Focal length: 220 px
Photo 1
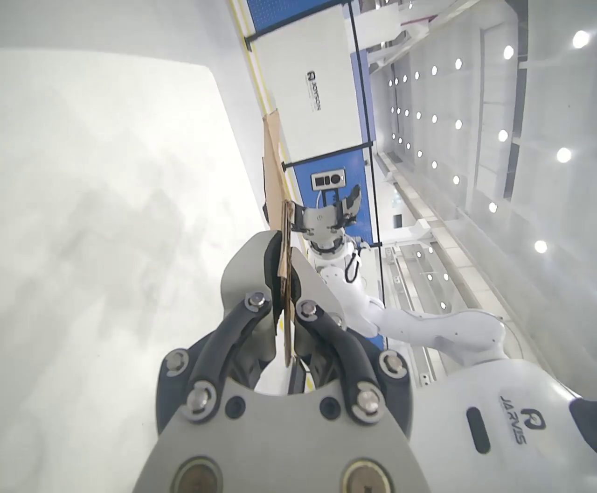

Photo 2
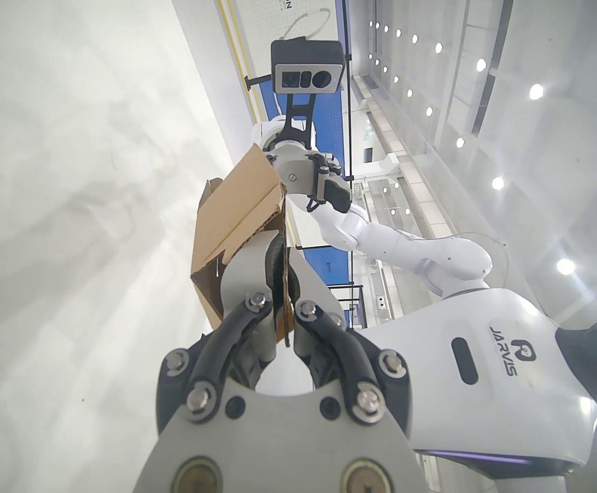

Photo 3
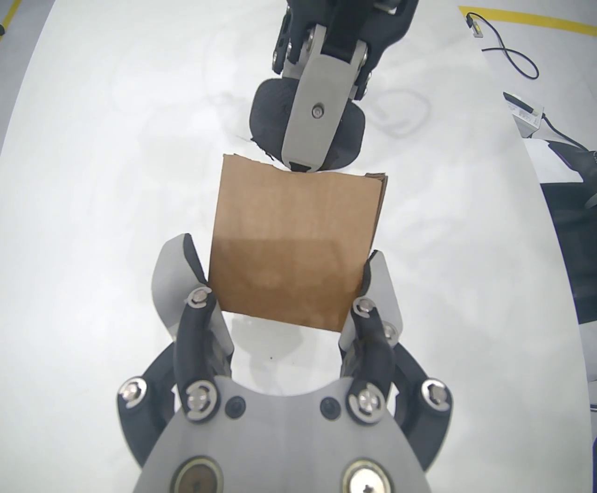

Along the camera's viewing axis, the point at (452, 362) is 18.1 centimetres out.
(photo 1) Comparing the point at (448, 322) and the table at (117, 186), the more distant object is the point at (448, 322).
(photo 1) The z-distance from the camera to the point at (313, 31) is 226.4 centimetres.
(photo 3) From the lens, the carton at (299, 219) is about 10.9 centimetres away.
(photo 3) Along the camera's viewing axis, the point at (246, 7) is 26.1 centimetres out.
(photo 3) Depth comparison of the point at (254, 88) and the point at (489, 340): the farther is the point at (254, 88).
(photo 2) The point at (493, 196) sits 357.5 centimetres from the camera.
